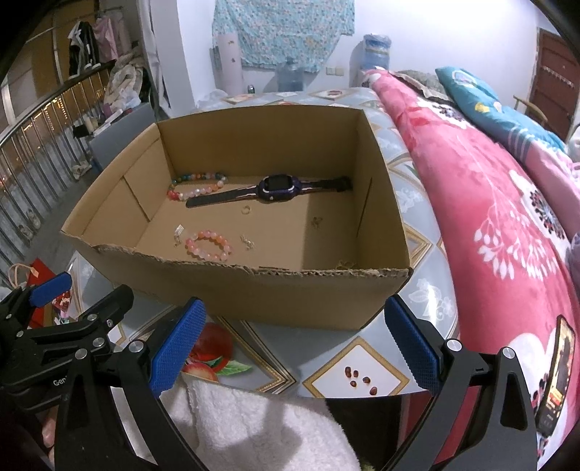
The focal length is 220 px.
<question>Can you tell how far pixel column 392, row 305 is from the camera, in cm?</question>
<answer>Estimated at 9.6 centimeters.</answer>
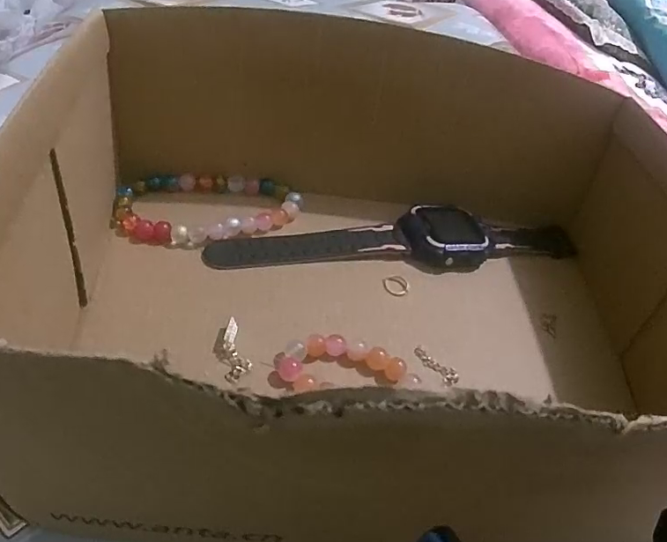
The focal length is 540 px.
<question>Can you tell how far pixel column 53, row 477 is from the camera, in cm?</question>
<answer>Estimated at 12.2 centimeters.</answer>
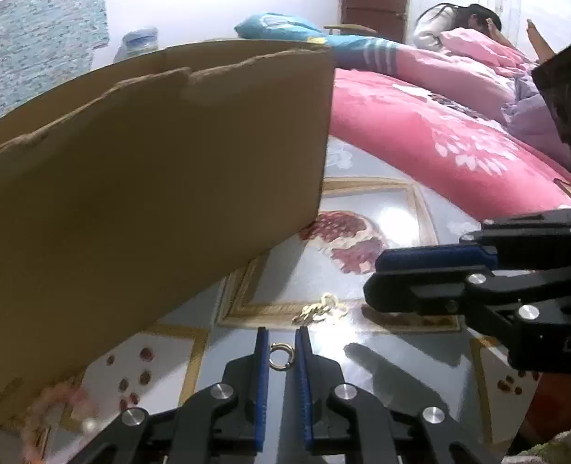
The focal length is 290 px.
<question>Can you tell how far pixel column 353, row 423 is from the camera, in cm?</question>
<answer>Estimated at 6.2 centimeters.</answer>
